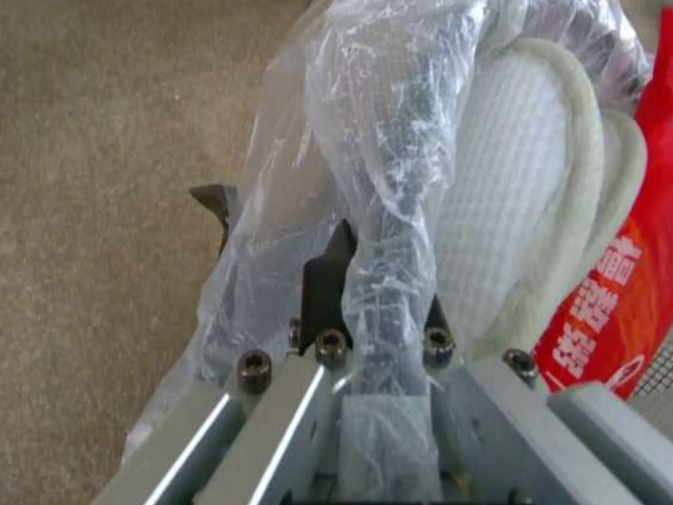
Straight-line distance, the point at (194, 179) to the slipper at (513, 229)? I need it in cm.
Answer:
38.8 centimetres
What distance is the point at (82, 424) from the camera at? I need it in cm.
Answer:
31.8 centimetres
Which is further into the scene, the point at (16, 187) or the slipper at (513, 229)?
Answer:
the point at (16, 187)
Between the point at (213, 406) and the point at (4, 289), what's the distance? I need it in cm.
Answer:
37.0 centimetres
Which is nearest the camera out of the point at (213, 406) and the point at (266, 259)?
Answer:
the point at (213, 406)
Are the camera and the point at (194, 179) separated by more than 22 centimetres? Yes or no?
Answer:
yes
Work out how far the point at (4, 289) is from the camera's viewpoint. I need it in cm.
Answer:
33.3 centimetres
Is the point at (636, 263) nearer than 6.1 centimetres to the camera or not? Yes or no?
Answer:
no
